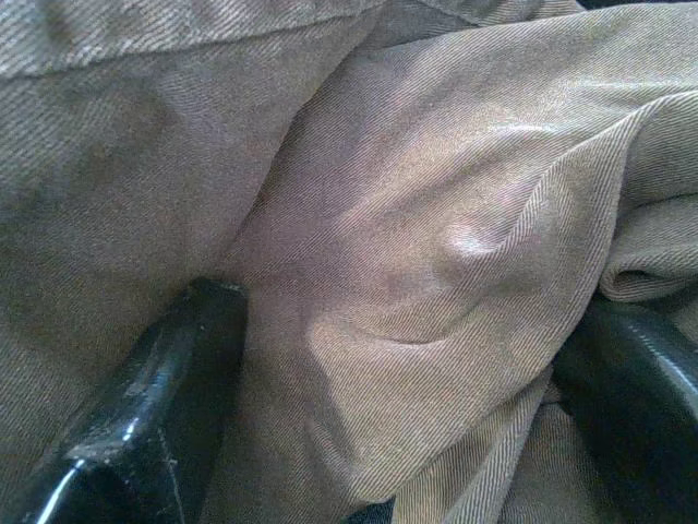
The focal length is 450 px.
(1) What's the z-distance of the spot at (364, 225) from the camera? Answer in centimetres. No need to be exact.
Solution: 9 cm.
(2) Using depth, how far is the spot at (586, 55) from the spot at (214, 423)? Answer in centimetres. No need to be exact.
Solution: 11 cm.
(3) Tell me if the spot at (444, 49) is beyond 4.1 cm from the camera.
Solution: Yep.
